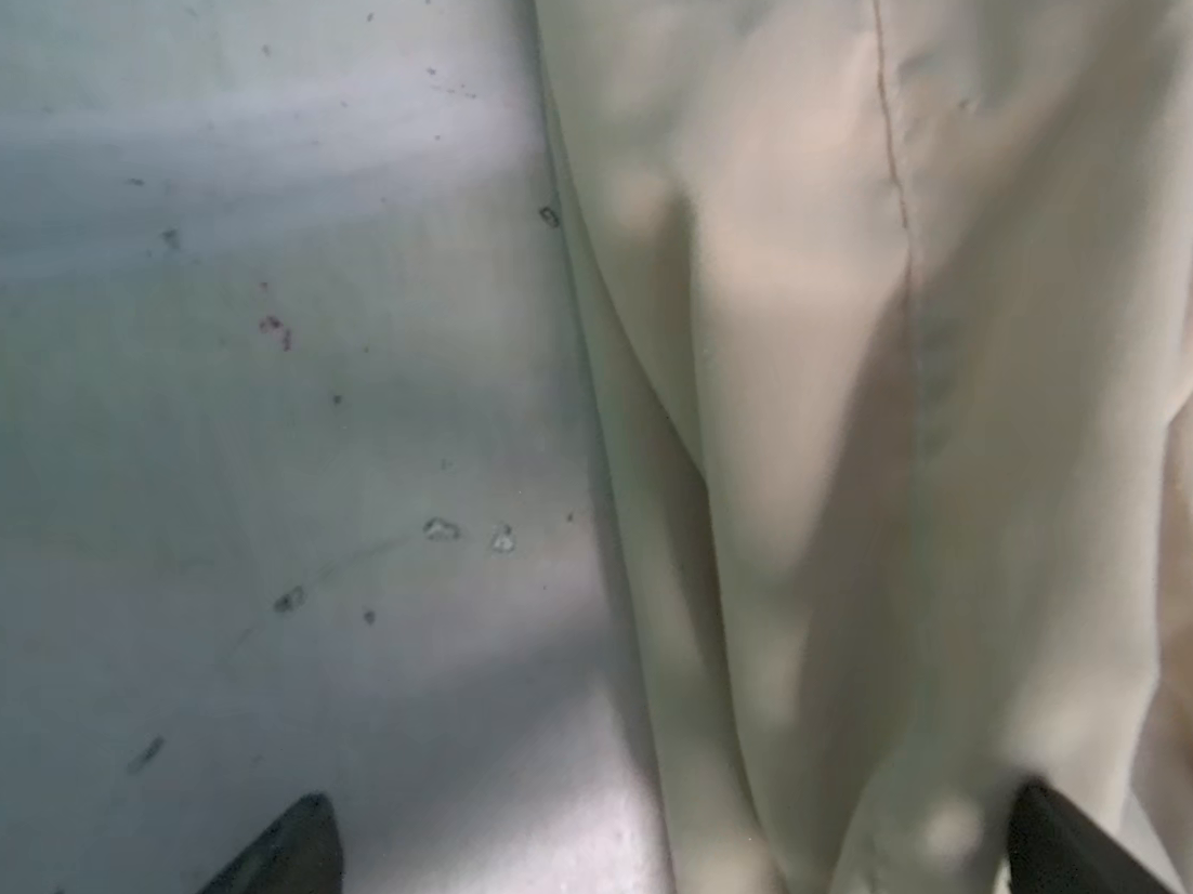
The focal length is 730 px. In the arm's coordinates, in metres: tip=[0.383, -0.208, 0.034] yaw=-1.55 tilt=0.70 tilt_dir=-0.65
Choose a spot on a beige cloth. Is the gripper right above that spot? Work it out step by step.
Beige cloth: pixel (1049, 11)
Spot straight below the gripper: (597, 755)
Error right in the image ≈ 0.046 m
Error up in the image ≈ 0.100 m
Image right, in the arm's axes = (cos(yaw), sin(yaw)) = (cos(-1.55), sin(-1.55)) = (0.021, -1.000)
Image up, in the arm's axes = (-sin(yaw), cos(yaw)) = (1.000, 0.021)
Move = error right × image right + error up × image up = 0.046 × (0.021, -1.000) + 0.100 × (1.000, 0.021) = (0.101, -0.044) m
Target = tip + move = (0.383, -0.208) + (0.101, -0.044) = (0.484, -0.252) m
Distance to move = √(0.101² + (-0.044)²) = 0.110 m
Lined up (within 0.02 m)? 0.110 ≥ 0.02, so no
